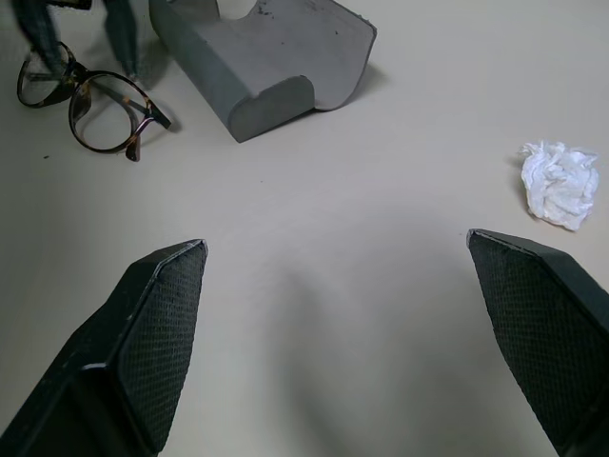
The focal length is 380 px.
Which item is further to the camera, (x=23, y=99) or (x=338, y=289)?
(x=23, y=99)

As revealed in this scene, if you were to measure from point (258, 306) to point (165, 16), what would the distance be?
22.6 centimetres

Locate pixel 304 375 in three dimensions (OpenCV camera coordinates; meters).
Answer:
(0.001, 0.061, 0.153)

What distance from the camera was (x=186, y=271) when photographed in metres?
0.086

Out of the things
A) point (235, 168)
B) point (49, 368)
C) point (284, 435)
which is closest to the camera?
point (49, 368)

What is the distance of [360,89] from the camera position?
273mm

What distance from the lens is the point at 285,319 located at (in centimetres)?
16.7

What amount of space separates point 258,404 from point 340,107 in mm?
195

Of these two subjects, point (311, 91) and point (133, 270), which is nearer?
point (133, 270)

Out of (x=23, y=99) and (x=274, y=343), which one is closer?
(x=274, y=343)

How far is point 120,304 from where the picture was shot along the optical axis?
0.208ft

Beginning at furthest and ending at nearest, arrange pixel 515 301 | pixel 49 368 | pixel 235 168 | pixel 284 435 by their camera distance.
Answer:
pixel 235 168, pixel 284 435, pixel 515 301, pixel 49 368

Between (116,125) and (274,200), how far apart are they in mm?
122

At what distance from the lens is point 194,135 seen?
9.47 inches

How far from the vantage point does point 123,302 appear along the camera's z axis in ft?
0.209

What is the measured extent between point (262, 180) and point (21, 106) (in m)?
0.180

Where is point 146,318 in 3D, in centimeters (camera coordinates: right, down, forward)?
(-2.7, 1.6, 6.4)

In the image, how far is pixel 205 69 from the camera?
24.1 centimetres

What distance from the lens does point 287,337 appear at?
162 mm

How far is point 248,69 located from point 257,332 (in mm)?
159

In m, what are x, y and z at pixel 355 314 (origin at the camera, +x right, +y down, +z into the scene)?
(0.024, 0.040, 0.169)

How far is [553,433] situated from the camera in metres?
0.067

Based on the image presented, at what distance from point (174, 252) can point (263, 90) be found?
0.155 meters
